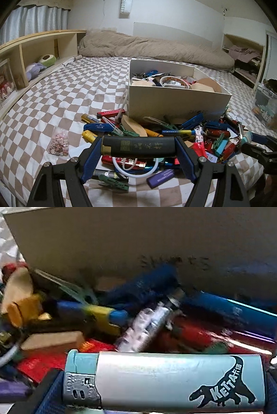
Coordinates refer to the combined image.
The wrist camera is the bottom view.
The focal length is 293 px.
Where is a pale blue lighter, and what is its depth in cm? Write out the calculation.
Pixel: (165, 381)
Opposite edges: (163, 412), (164, 354)
Size in pixels = sqrt((164 - 163)^2 + (412 - 354)^2) = 58 px
Actual size ≈ 2.2 cm
Distance from the camera = focal length * actual size / size in pixels = 293 * 2.2 / 58 = 11.1 cm
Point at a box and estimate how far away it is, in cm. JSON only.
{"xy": [163, 250], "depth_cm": 24.8}
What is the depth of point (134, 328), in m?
0.238
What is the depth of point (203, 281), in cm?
25.9
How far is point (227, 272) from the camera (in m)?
0.245
